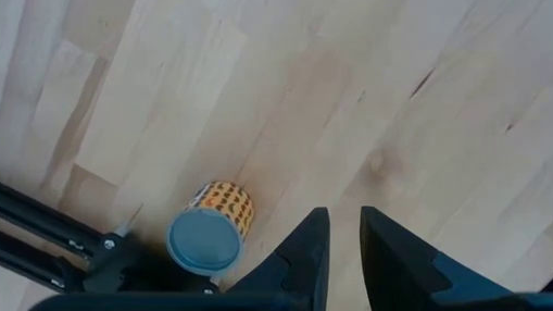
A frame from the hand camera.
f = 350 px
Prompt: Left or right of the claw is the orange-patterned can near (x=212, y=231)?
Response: Left

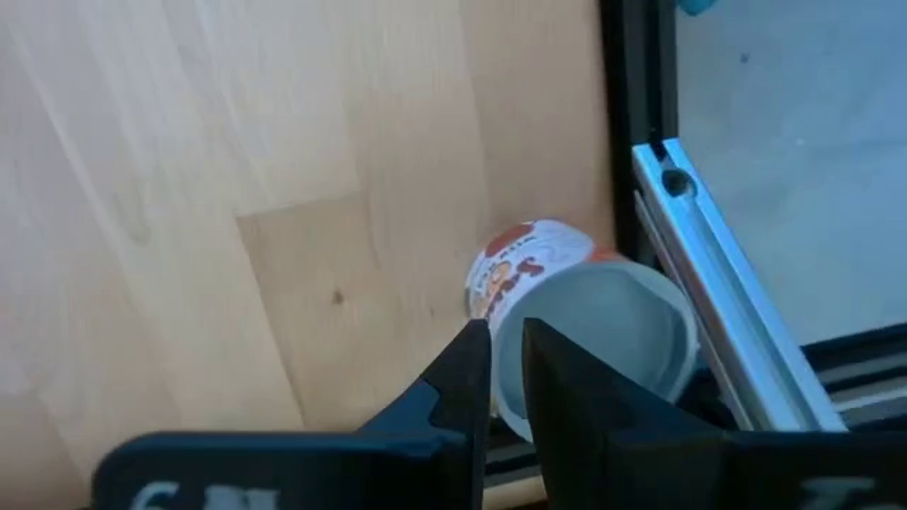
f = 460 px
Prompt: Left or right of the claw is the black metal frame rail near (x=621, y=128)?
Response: Right

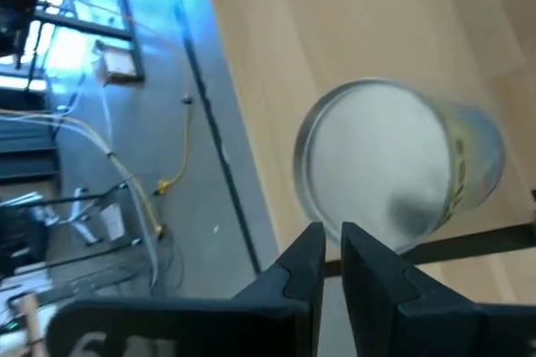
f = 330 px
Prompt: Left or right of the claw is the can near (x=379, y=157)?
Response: Right

